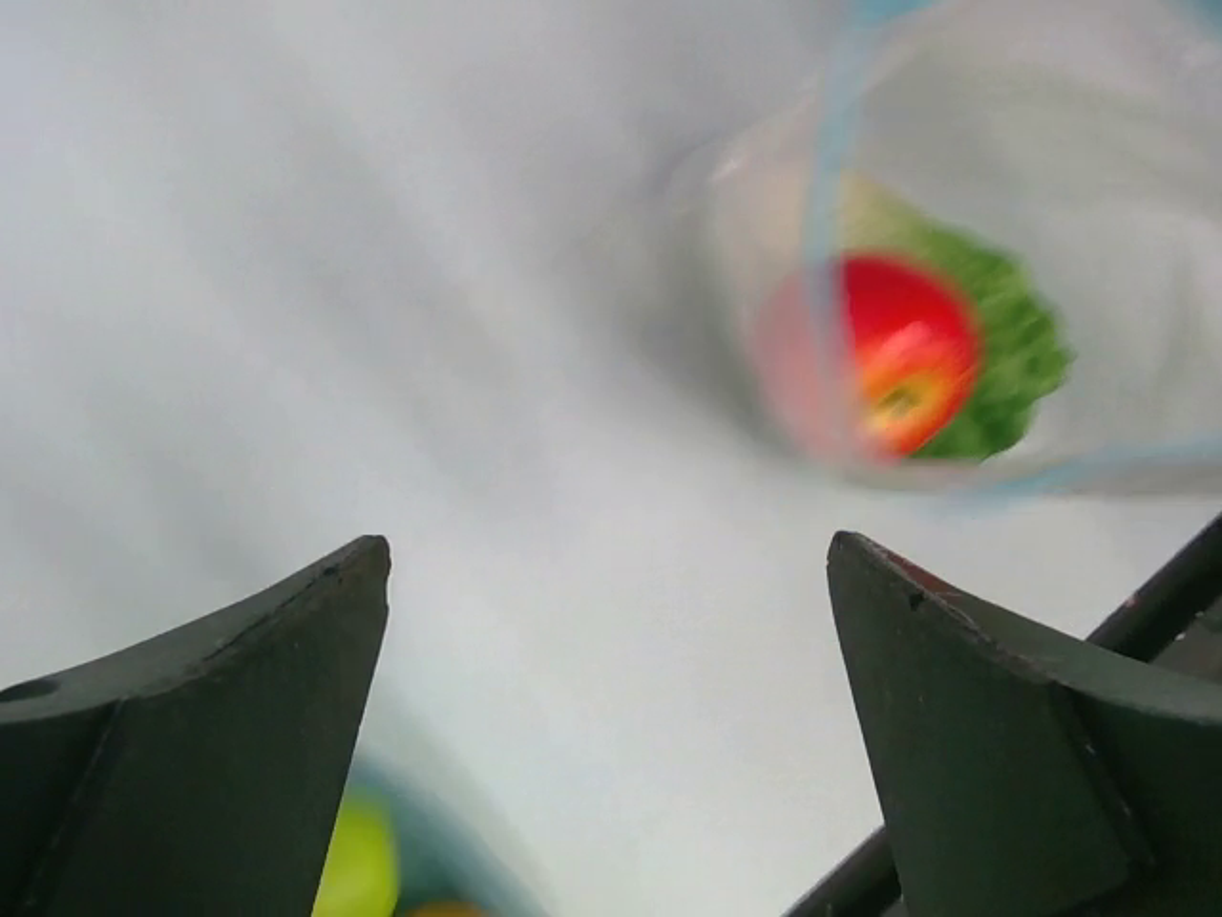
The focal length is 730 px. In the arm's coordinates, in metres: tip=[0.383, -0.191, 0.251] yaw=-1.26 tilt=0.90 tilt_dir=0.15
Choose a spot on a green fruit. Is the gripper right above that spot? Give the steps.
Green fruit: pixel (358, 887)
Going straight down, the gripper lands at: (531, 493)
Gap right in the image ≈ -0.078 m
Gap up in the image ≈ -0.158 m
Image right, in the arm's axes = (cos(yaw), sin(yaw)) = (cos(-1.26), sin(-1.26)) = (0.306, -0.952)
Image up, in the arm's axes = (-sin(yaw), cos(yaw)) = (0.952, 0.306)
Move = gap right × image right + gap up × image up = -0.078 × (0.306, -0.952) + (-0.158) × (0.952, 0.306) = (-0.174, 0.026) m
New position = tip + move = (0.383, -0.191) + (-0.174, 0.026) = (0.209, -0.165) m
Length of the move = √((-0.174)² + 0.026²) = 0.176 m
Lined up (within 0.02 m)? 0.176 ≥ 0.02, so no
